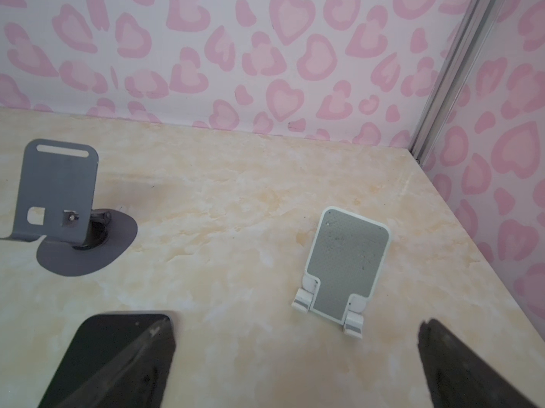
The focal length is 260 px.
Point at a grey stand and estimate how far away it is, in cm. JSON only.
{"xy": [111, 228], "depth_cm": 28.6}
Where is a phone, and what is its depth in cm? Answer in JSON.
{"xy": [111, 375], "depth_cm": 6.9}
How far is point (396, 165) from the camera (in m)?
0.48
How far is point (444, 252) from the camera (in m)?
0.33
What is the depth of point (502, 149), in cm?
38.6
